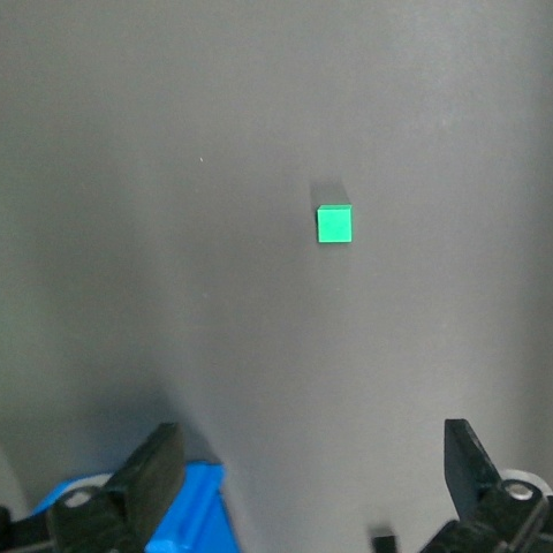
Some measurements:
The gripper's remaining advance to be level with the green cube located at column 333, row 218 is 32 cm.
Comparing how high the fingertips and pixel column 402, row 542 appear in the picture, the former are higher.
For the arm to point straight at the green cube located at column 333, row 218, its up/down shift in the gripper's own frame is 10 cm up.
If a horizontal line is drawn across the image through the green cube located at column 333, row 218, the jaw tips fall below it.
